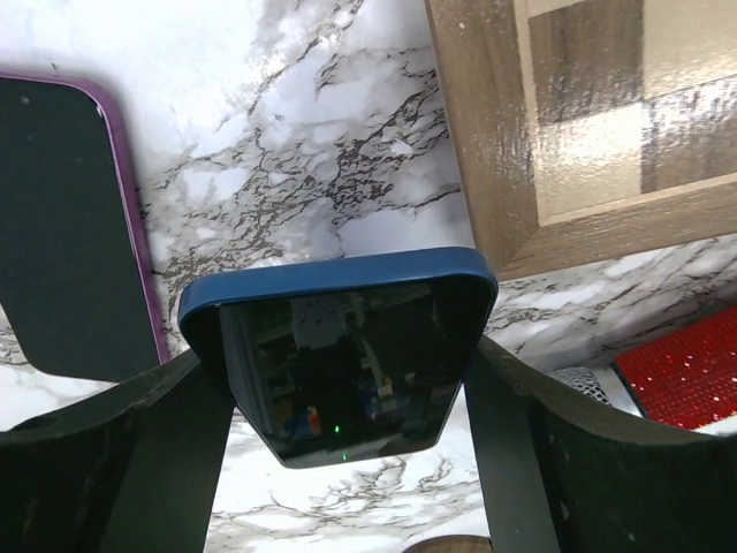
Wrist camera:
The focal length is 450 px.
Tell me whether the spot at (191, 441) is closer to the camera than the purple-cased phone located at (69, 230). Answer yes or no.
Answer:
yes
Compute the depth of the blue-cased phone located at (340, 369) in camera coordinates. A rough figure will do. Reply in plain English.
Answer:
The scene depth at the blue-cased phone located at (340, 369) is 12 centimetres.
Length of the straight line joining the purple-cased phone located at (69, 230) and the blue-cased phone located at (340, 369)? A rough figure will do. Reply in plain English.
Answer:
The direct distance between the purple-cased phone located at (69, 230) and the blue-cased phone located at (340, 369) works out to 14 centimetres.
Where along the depth axis is the spot at (299, 525), counting from the camera? A rough figure will do. Reply in plain English.
Answer:
The spot at (299, 525) lies at roughly 31 centimetres from the camera.
